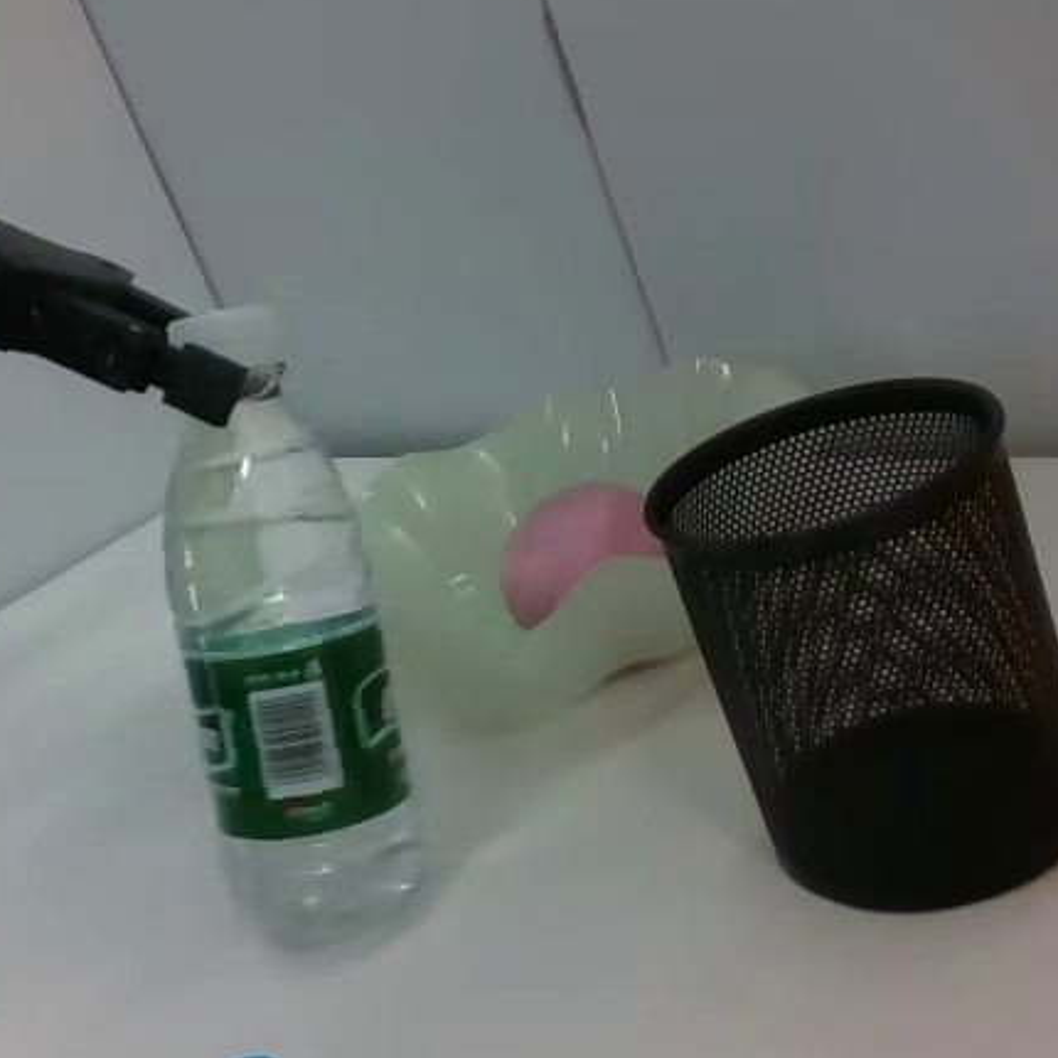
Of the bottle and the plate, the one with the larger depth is the plate.
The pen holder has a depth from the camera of 34 centimetres.
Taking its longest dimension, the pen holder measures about 13 centimetres.
